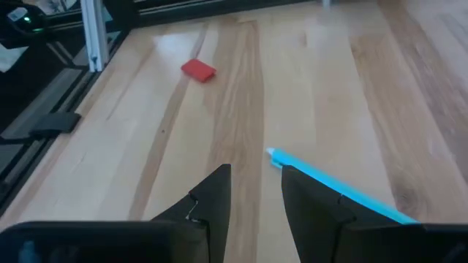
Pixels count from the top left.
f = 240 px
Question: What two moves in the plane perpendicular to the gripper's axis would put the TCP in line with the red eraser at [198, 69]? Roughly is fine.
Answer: 5 cm left, 3 cm up.

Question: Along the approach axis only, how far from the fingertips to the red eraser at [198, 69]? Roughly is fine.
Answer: 19 cm.

